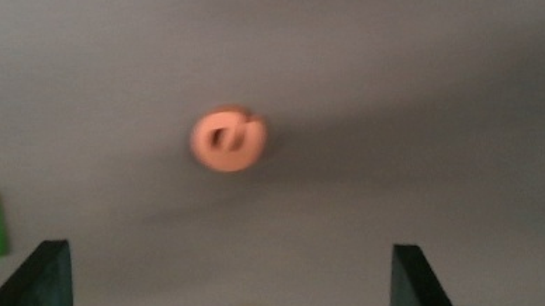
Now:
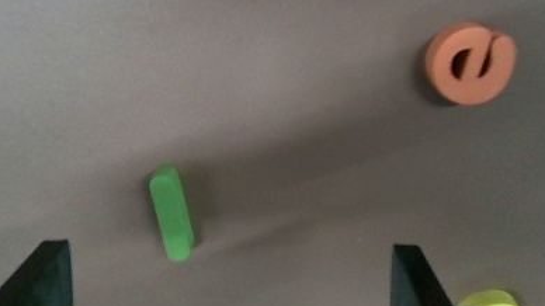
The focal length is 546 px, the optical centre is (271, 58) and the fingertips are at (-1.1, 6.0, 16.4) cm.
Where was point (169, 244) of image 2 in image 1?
out of view
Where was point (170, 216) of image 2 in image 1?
out of view
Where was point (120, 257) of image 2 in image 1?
out of view
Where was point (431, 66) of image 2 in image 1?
[194, 139]
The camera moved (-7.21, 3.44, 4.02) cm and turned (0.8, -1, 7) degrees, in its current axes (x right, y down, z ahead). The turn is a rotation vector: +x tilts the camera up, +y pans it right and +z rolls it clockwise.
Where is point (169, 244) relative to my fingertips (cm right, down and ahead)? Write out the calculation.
Same point in image 1: out of view, so can't triangulate
Depth ≈ 18.2 cm
Right of the camera = (x - centre x) · depth / focal length = (169 - 271) · 18.2 / 546 = -3.4 cm
Down from the camera = (y - centre y) · depth / focal length = (244 - 58) · 18.2 / 546 = 6.2 cm
From the fingertips = (right, down, depth) - fingertips = (-3.4, 6.2, 18.2) - (-1.1, 6.0, 16.4) = (-2.3, 0.2, 1.8) cm
Would the fingertips close on that exact spot? no
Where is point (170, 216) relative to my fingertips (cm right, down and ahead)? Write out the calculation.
Same point in image 1: out of view, so can't triangulate
Depth ≈ 17.9 cm
Right of the camera = (x - centre x) · depth / focal length = (170 - 271) · 17.9 / 546 = -3.3 cm
Down from the camera = (y - centre y) · depth / focal length = (216 - 58) · 17.9 / 546 = 5.2 cm
From the fingertips = (right, down, depth) - fingertips = (-3.3, 5.2, 17.9) - (-1.1, 6.0, 16.4) = (-2.2, -0.8, 1.5) cm
Would the fingertips close on that exact spot? no
